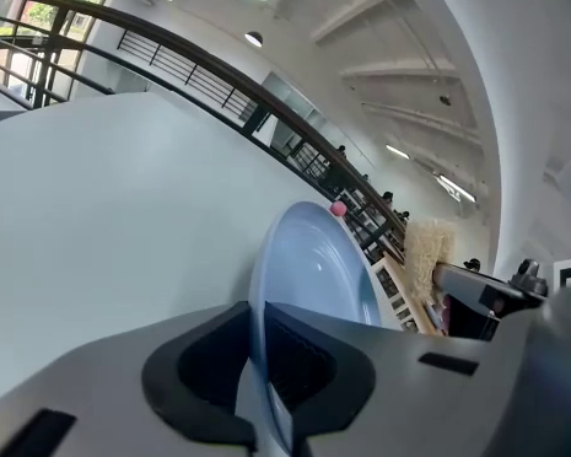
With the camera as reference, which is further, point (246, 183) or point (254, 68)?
point (254, 68)

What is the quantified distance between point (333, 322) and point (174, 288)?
0.150 meters

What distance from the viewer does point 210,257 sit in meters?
0.220

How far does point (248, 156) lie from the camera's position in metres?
0.603

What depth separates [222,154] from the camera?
0.465 meters

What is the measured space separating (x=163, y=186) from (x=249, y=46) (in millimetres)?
6583

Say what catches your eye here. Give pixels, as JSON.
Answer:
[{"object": "windows", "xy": [49, 12]}]

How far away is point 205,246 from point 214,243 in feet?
0.052

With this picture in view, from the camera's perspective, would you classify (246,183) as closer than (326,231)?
No

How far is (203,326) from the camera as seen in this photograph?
7.5 cm

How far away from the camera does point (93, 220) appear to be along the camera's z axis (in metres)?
0.125

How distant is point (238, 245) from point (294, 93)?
6892 millimetres

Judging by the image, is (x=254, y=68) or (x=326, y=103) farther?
(x=326, y=103)

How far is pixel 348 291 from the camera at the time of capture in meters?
0.236

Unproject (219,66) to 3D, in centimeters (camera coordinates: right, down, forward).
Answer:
(-26.8, -72.7, 61.7)

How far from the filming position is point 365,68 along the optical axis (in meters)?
3.862

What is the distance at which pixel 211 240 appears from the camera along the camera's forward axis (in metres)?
0.241

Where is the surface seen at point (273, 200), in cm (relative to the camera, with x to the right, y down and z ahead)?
(-3.2, -7.3, 48.6)
